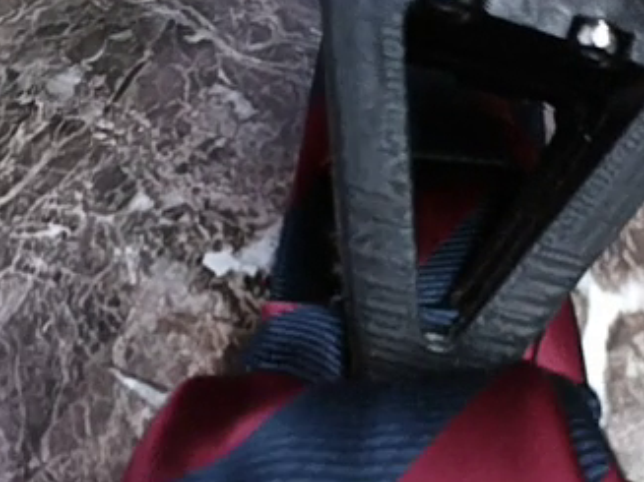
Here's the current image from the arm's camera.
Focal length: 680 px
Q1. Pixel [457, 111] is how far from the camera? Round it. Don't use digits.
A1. twelve centimetres

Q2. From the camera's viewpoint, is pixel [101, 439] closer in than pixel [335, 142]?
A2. no

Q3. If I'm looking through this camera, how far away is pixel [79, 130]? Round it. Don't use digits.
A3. sixteen centimetres

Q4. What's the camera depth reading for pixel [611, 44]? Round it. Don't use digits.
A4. eight centimetres

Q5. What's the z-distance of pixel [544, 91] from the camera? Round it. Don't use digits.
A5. eleven centimetres

